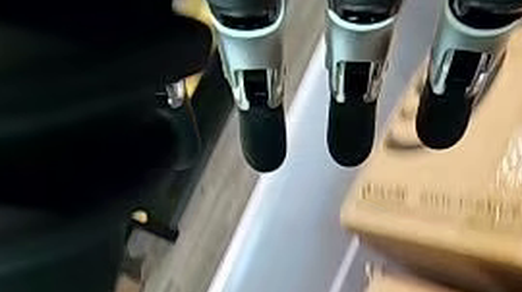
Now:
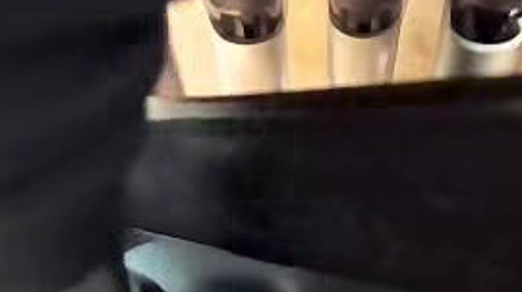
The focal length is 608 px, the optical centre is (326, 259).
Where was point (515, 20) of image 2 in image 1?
on the gripper
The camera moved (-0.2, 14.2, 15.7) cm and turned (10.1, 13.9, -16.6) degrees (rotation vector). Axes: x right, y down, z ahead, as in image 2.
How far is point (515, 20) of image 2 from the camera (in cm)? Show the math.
Match in image 1: it moves with the camera, so can't triangulate
Estimated depth ≈ 10.3 cm
